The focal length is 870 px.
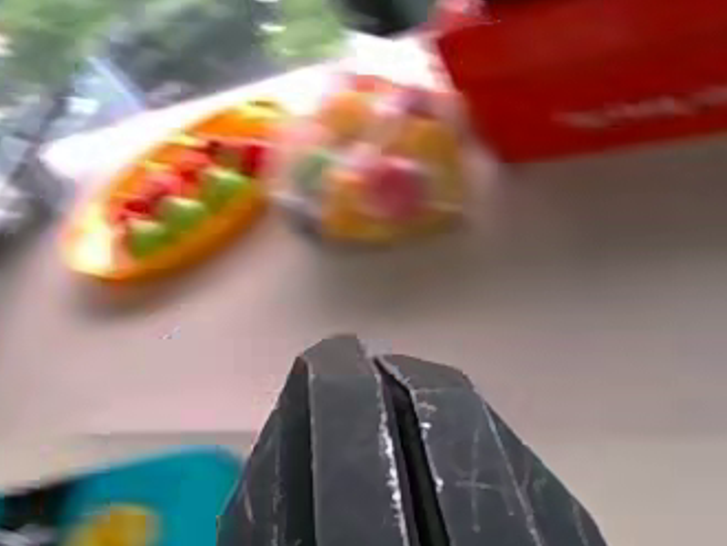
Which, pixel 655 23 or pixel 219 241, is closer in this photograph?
pixel 655 23

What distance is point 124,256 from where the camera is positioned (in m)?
0.510

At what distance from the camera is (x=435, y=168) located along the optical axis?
37.0 cm

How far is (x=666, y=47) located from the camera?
1.045ft

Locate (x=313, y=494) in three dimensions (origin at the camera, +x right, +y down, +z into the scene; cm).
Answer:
(-0.4, 1.7, 6.7)

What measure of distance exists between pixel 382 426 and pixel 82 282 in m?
0.512

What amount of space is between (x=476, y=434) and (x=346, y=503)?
0.016 meters

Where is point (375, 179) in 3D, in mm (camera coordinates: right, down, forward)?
(5, -39, 371)

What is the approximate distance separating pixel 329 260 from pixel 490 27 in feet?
0.431

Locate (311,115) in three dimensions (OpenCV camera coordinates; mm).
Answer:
(-24, -73, 414)

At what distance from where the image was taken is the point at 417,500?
0.070 metres

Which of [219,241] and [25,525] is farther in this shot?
[219,241]

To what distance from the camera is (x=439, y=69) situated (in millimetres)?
359

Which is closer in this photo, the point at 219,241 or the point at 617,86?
the point at 617,86

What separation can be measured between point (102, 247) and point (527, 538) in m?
0.506

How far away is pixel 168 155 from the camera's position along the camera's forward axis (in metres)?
0.607

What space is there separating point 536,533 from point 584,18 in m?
0.286

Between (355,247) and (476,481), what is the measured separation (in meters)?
0.339

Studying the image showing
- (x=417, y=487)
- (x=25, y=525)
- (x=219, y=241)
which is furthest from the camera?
(x=219, y=241)

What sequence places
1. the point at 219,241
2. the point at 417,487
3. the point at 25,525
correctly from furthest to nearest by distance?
the point at 219,241 → the point at 25,525 → the point at 417,487

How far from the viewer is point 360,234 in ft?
1.267

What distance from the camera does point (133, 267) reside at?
50.0cm

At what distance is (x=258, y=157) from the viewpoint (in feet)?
1.673
